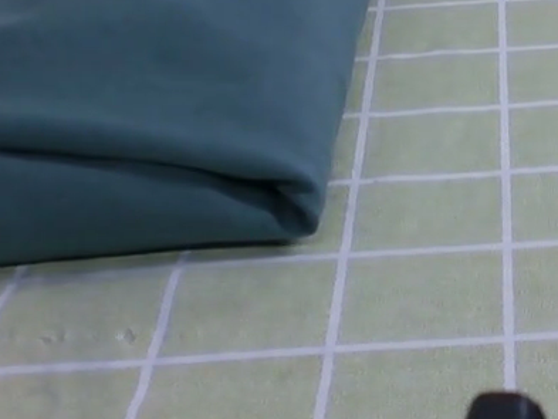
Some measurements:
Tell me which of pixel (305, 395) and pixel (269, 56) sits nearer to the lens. pixel (305, 395)
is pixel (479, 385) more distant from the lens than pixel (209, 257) nope
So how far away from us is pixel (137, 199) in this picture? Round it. ~15in
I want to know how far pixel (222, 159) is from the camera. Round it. ~15in
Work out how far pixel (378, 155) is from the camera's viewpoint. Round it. ~17in
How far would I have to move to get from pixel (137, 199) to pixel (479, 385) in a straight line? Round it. ~4in
